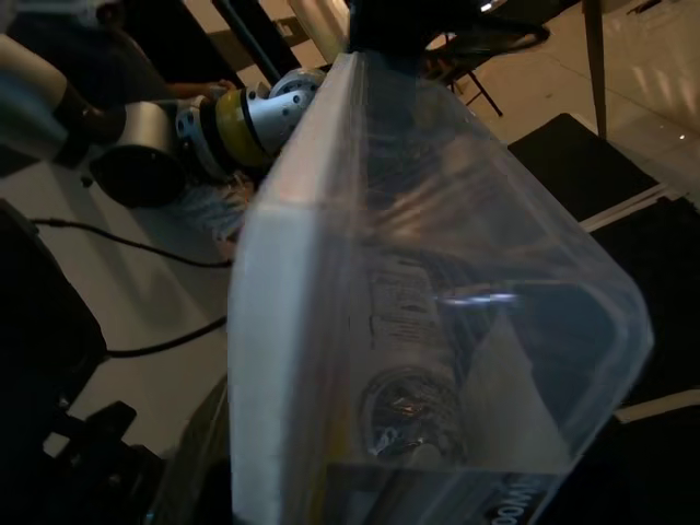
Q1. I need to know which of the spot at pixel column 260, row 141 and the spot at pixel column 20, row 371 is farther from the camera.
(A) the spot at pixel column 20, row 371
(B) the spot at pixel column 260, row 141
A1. B

